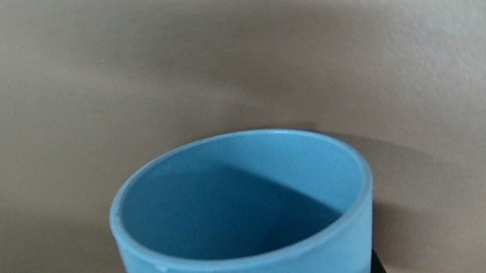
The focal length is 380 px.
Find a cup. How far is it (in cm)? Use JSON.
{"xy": [241, 230], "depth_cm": 15.6}
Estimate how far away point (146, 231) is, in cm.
12.5
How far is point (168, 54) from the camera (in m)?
0.152
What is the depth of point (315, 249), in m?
0.092
